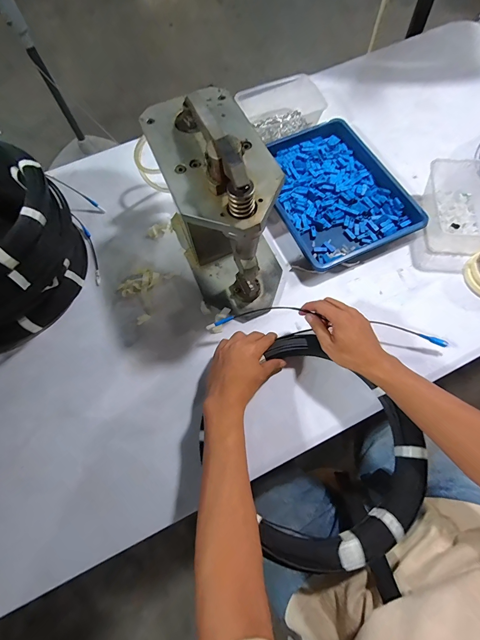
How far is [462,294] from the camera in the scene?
0.534 meters

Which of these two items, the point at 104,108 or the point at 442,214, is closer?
the point at 442,214

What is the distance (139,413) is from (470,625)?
0.443m

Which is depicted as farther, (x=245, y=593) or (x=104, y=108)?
(x=104, y=108)

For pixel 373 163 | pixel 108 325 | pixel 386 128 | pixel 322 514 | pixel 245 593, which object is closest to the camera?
pixel 245 593

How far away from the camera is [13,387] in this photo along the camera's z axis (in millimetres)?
502

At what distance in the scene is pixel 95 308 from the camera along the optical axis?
1.832 ft

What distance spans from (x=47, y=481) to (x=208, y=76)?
2.465m

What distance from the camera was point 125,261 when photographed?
1.957 feet

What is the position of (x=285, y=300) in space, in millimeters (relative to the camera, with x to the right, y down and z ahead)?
(81, -35, 538)

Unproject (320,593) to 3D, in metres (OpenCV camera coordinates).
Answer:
(0.106, 0.358, 0.400)

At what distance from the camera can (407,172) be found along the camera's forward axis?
2.116 ft

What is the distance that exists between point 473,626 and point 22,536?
524 mm

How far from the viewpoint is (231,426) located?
38.0 centimetres

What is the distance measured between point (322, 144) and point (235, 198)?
448mm

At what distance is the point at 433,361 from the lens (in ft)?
1.614

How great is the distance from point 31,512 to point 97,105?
8.114 ft

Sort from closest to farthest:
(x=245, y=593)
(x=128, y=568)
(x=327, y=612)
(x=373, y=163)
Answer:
(x=245, y=593) < (x=327, y=612) < (x=373, y=163) < (x=128, y=568)

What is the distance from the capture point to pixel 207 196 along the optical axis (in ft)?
1.188

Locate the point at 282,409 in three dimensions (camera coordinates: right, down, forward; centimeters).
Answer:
(6.7, 14.2, 48.0)

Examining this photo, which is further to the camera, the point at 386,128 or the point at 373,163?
the point at 386,128

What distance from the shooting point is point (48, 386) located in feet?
1.656

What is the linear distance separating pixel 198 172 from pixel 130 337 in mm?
299
